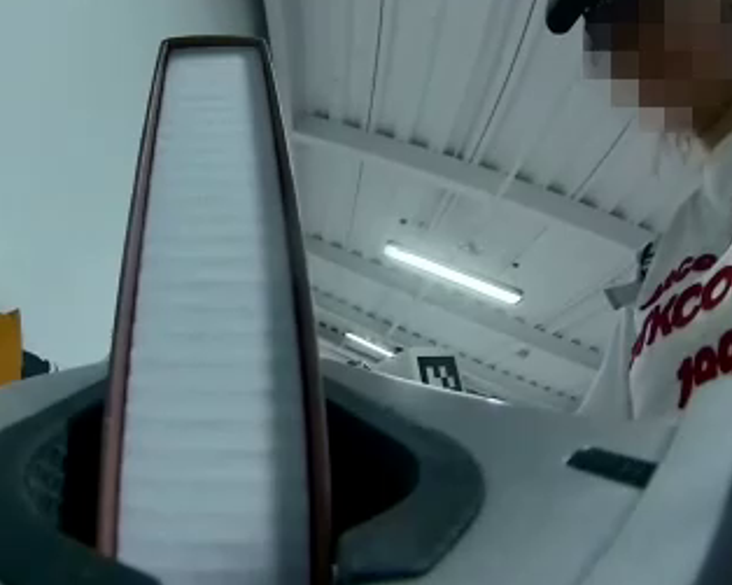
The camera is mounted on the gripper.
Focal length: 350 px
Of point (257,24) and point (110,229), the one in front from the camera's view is point (110,229).
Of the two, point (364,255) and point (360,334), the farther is point (360,334).
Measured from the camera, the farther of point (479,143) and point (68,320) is point (479,143).
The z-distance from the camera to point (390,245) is 3.15 m.
